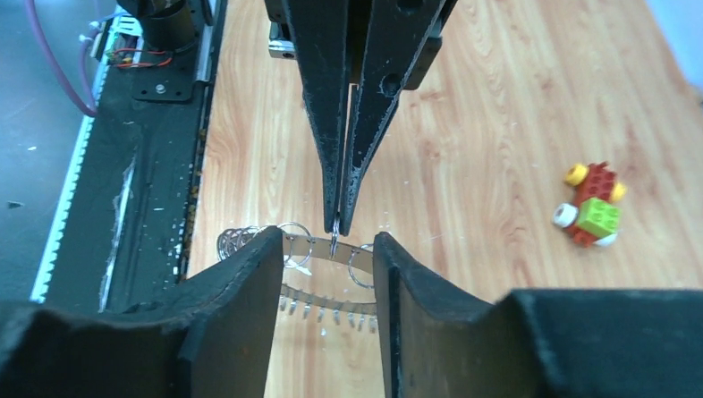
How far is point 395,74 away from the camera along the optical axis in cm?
13.9

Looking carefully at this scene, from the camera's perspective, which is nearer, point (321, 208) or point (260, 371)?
point (260, 371)

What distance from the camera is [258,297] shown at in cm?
10.8

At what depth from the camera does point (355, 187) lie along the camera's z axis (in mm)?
167

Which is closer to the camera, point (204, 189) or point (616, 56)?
point (204, 189)

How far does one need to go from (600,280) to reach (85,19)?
0.72m

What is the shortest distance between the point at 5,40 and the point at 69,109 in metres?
0.14

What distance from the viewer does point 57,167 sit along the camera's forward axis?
1.326ft

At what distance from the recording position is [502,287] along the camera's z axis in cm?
42.3

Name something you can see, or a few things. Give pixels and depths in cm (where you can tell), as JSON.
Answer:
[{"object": "small red-yellow-green toy", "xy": [592, 207], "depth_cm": 42.5}, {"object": "keyring", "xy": [360, 307]}]

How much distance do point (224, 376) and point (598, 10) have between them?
31.57 inches

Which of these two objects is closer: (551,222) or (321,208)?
(321,208)

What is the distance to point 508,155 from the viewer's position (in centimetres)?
49.6

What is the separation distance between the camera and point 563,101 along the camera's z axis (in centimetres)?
54.7

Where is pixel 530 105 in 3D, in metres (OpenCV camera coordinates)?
(0.250, -0.130, 0.535)

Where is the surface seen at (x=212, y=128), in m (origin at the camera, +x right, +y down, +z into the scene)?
(-0.167, -0.085, 0.453)

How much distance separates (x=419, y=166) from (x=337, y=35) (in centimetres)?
35.7

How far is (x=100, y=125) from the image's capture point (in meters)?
0.43
